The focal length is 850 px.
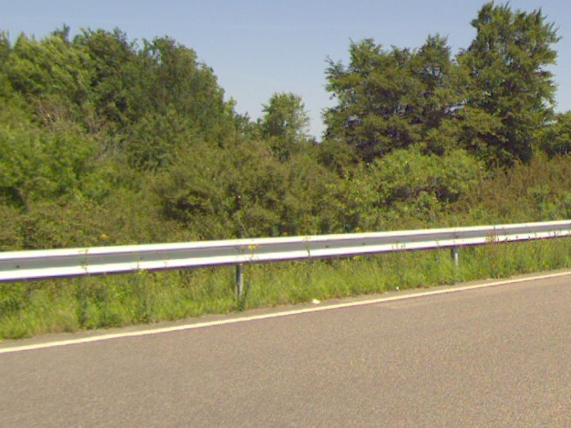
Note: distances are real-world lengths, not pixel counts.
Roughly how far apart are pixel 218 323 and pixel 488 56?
37.6 meters

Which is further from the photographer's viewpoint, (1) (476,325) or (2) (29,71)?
(2) (29,71)

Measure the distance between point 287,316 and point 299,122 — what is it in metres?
69.5

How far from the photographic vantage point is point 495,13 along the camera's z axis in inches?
1740

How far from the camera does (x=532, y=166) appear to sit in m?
30.2

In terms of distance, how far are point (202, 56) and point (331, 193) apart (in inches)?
2535

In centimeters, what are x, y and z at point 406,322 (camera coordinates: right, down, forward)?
(122, 105, 840)

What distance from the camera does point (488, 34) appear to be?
1729 inches

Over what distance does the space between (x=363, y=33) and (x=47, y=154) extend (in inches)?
841

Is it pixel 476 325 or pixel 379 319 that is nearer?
pixel 476 325

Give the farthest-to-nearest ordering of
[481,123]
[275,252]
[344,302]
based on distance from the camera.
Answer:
[481,123], [275,252], [344,302]

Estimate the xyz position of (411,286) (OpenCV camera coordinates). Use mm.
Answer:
(1653, 920, 10957)

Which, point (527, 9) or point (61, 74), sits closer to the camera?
point (527, 9)

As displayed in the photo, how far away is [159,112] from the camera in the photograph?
4513 centimetres

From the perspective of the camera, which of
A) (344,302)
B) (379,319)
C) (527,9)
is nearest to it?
(379,319)

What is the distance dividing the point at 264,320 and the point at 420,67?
37.4 metres

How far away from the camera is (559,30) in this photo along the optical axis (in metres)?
45.1

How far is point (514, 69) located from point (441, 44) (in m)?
4.05

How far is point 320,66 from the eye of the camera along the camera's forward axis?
46641 mm

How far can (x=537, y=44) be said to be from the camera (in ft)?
144

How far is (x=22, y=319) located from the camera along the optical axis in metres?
8.68

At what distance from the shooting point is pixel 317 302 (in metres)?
9.98

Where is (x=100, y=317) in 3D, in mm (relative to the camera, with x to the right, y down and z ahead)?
(-1826, 1002, 9067)
